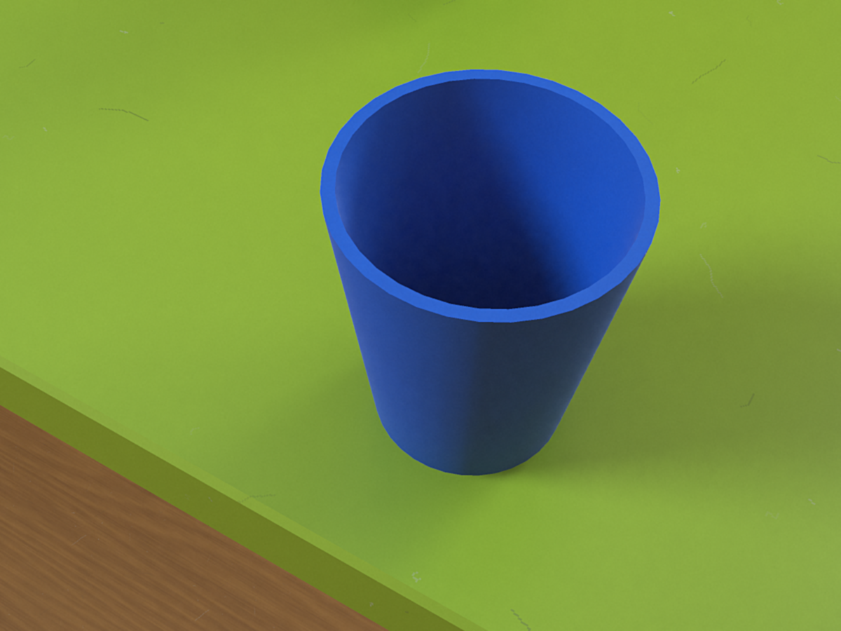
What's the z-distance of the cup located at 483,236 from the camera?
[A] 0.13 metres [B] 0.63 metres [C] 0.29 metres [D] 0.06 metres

C

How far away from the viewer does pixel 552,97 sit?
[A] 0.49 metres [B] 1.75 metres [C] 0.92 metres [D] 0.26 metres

D

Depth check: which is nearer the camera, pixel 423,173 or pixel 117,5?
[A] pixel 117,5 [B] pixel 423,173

B

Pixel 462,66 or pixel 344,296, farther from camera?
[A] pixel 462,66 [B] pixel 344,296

A

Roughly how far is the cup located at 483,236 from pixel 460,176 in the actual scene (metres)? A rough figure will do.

0.02 metres.

